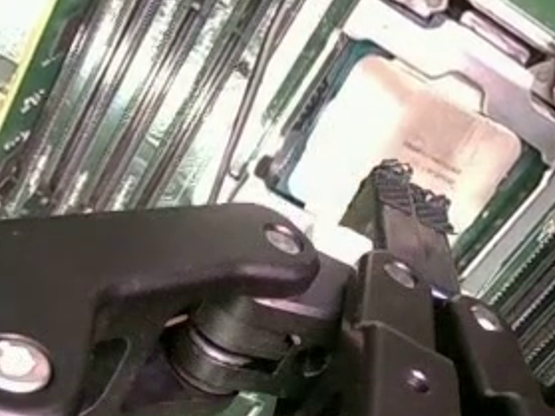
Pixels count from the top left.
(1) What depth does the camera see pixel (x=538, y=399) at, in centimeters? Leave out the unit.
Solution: 10.5
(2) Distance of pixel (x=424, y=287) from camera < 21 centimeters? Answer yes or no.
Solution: Yes.
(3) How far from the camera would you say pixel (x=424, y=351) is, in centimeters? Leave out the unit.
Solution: 9.9
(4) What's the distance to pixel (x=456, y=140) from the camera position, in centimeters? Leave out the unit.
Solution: 17.7
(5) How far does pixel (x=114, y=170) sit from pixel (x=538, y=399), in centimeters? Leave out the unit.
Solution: 12.1
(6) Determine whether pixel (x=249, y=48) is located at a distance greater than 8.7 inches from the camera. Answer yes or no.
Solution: No.
